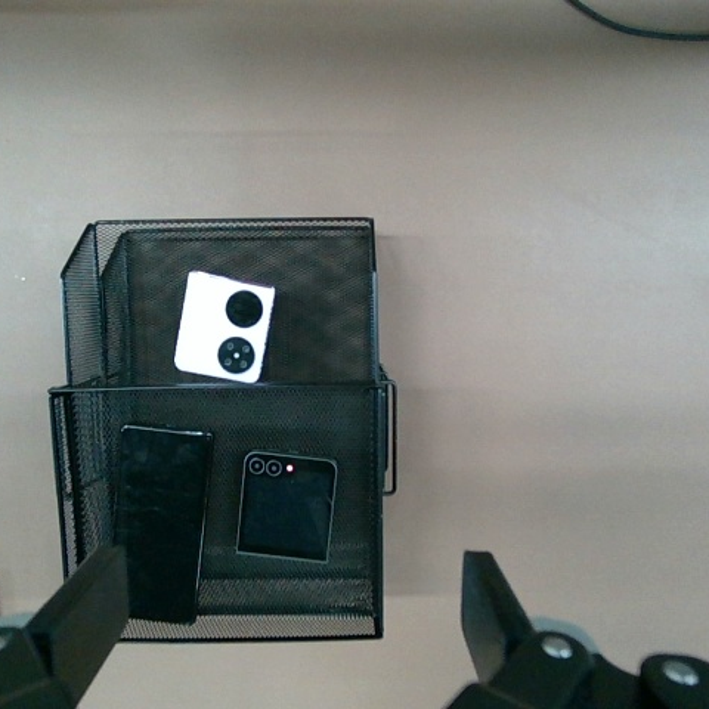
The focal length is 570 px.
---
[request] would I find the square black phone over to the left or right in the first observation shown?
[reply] left
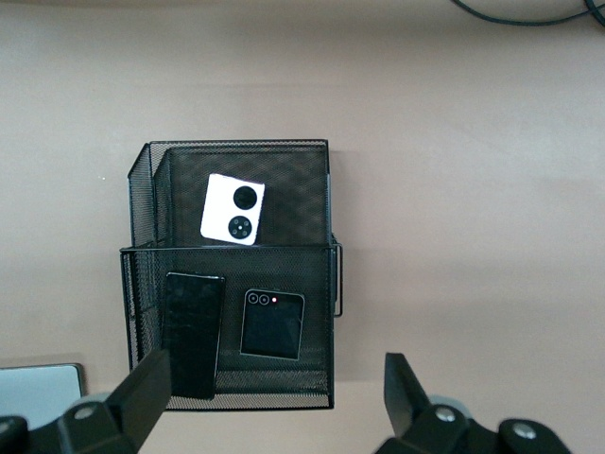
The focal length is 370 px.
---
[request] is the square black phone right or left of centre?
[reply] left
